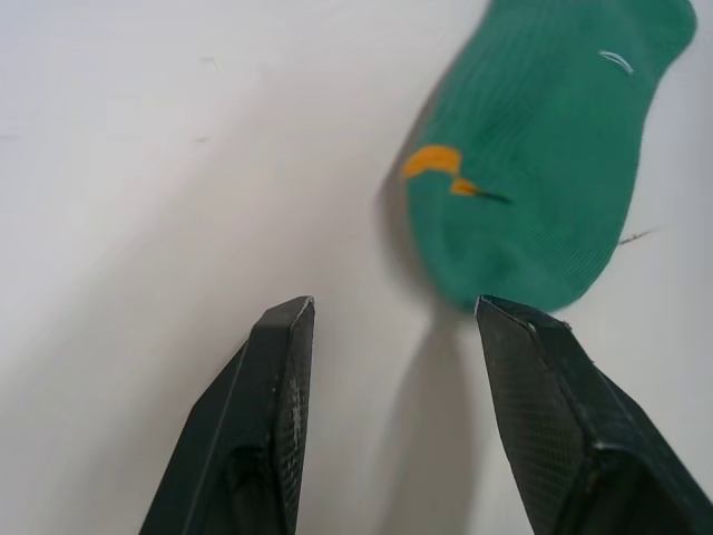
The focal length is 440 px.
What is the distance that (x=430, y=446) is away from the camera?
0.324ft

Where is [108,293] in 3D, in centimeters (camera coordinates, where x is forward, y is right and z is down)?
(9.8, -5.5, 0.6)

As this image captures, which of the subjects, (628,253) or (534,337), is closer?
(534,337)

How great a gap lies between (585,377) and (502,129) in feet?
0.266

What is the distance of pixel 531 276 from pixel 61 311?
10.9 cm

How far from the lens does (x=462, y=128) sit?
0.119 m

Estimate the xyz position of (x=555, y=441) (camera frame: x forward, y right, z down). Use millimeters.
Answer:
(63, 29, 25)

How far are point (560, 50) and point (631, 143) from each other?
0.038 m

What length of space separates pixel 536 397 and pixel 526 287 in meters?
0.045

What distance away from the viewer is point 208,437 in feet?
0.197

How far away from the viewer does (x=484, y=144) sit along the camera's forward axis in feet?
0.395

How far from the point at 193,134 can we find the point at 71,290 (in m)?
0.050

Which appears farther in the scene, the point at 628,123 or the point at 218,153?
the point at 628,123

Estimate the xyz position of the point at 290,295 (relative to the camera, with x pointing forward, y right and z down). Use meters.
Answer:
(0.106, -0.015, 0.007)

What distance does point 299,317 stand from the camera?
3.30 inches

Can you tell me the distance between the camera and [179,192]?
112mm

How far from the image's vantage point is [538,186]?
12.2 cm

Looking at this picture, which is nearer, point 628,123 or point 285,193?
point 285,193

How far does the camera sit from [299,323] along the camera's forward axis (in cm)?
8.2

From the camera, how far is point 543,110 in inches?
5.19

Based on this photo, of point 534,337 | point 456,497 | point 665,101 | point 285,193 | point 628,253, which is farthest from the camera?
point 665,101

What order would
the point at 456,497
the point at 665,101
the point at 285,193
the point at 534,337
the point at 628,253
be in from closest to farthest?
the point at 534,337 → the point at 456,497 → the point at 285,193 → the point at 628,253 → the point at 665,101
